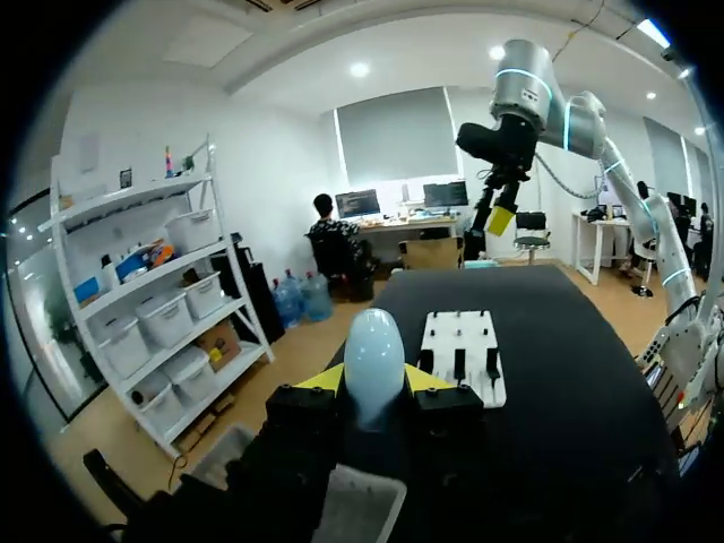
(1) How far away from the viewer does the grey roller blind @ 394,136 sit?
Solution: Approximately 2.73 m.
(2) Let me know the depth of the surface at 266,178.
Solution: Roughly 2.22 m from the viewpoint.
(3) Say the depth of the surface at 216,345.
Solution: 1.35 m.
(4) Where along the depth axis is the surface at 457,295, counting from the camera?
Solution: I'd say 0.68 m.
